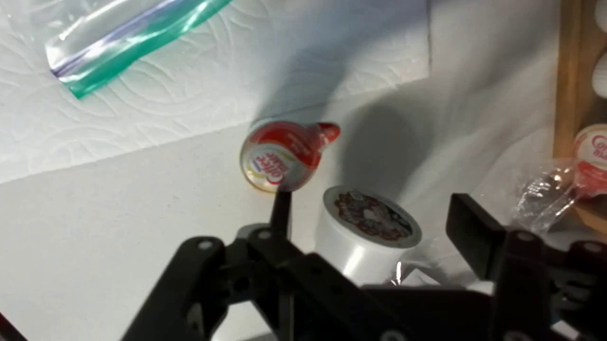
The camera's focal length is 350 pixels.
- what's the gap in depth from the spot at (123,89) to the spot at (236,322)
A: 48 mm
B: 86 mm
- A
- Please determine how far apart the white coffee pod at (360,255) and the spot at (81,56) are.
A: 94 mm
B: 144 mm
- B
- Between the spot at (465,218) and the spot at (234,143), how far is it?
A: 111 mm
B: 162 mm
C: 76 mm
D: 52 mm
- A
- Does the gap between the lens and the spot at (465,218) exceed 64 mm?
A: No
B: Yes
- B
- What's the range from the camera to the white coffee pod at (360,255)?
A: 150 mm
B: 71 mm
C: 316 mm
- A
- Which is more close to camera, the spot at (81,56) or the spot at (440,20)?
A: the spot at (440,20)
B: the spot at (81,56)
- B
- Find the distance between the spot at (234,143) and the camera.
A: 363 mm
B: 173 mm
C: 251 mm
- B
